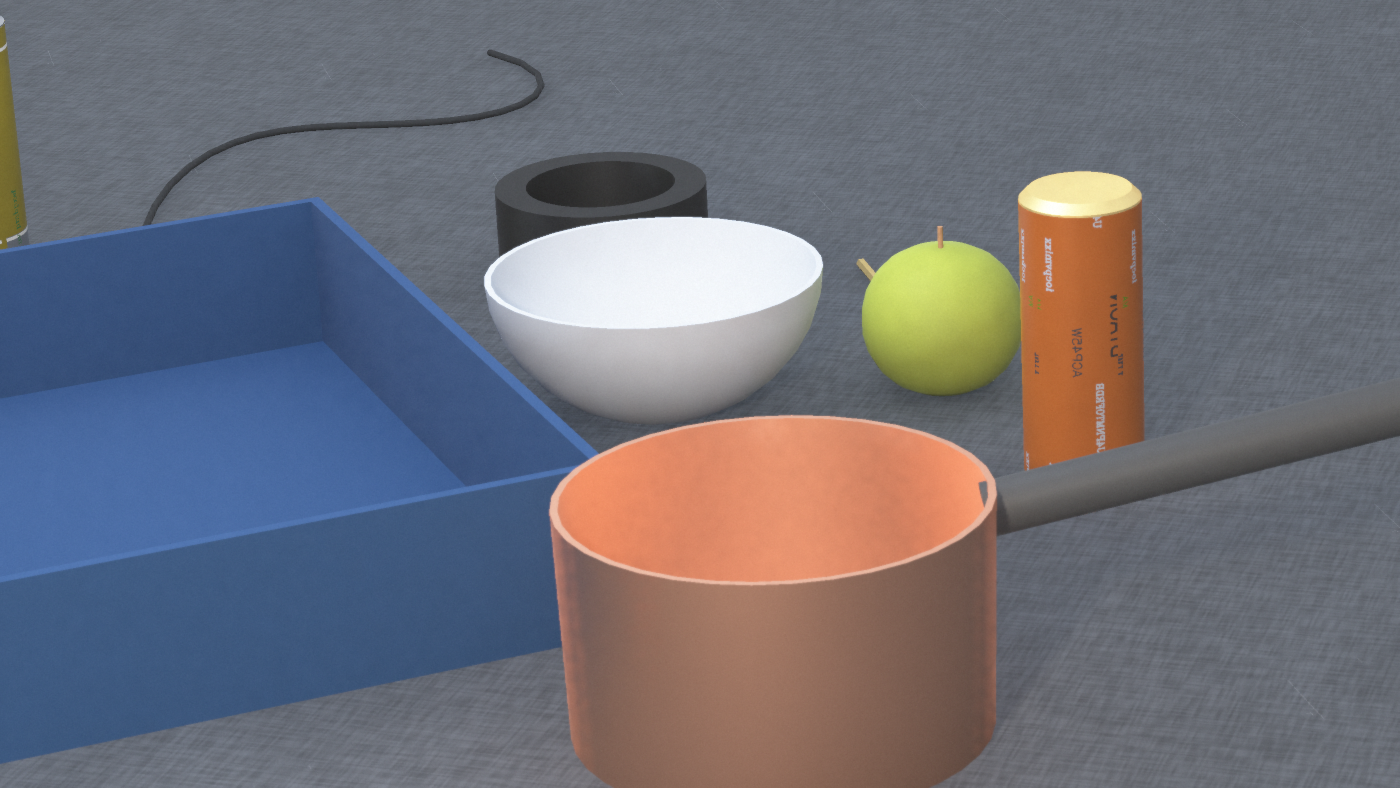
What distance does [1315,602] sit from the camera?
1694 millimetres

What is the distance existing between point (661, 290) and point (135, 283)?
0.252 meters

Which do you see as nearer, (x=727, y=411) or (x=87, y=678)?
(x=87, y=678)

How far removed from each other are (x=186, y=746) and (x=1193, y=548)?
0.436 m

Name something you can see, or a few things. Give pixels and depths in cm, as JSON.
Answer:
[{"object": "bowl", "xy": [655, 292], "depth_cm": 200.2}]

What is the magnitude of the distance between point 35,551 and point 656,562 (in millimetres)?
308

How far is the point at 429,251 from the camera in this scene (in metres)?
2.171

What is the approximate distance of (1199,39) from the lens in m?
2.471

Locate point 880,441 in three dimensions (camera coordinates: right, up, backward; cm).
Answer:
(7.1, -1.9, -164.5)

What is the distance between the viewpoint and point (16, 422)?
1955 mm

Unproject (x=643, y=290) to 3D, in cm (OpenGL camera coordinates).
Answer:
(-2.7, 5.0, -200.3)

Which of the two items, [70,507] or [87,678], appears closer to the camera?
[87,678]

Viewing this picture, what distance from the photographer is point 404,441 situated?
6.255 ft

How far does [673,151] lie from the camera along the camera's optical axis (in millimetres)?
2314

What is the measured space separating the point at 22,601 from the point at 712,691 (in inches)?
10.88

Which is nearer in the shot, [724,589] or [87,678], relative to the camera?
[724,589]

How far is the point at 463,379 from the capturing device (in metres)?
1.825

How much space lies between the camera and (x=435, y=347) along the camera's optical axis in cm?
185.7
